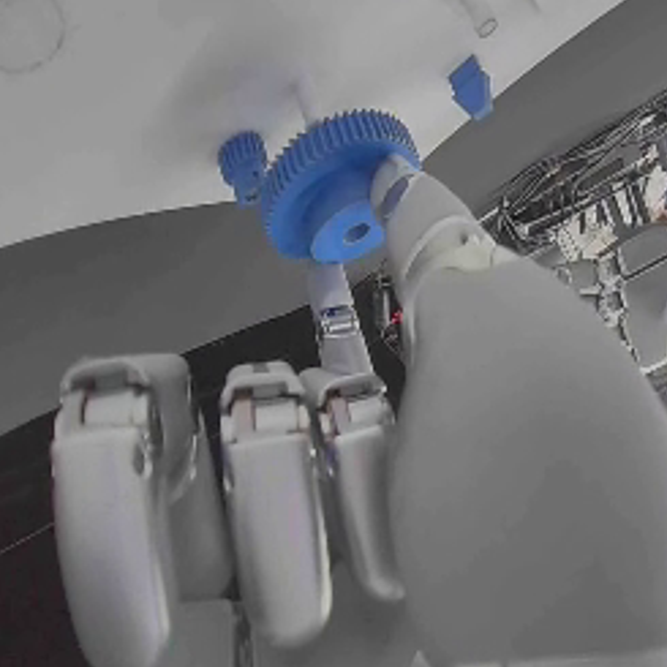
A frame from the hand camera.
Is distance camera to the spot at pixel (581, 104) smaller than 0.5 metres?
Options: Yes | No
Yes
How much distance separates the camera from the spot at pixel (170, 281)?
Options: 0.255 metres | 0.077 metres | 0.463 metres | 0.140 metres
0.255 metres
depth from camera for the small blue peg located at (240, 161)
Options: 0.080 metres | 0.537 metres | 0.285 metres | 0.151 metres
0.151 metres
